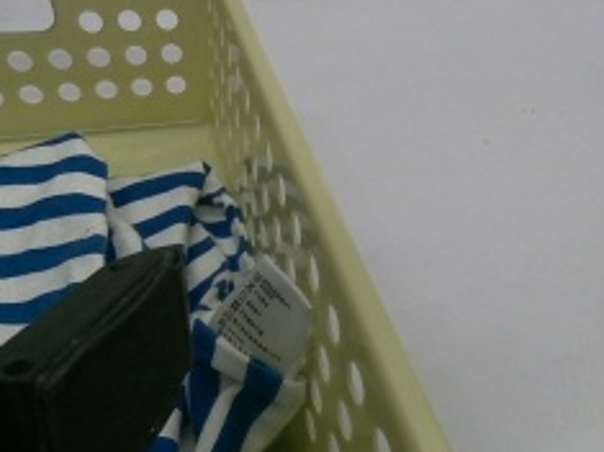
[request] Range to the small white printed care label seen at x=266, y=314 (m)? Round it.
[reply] Around 0.14 meters.
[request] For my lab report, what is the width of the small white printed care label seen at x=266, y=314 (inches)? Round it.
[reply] The small white printed care label seen at x=266, y=314: about 1 inch.
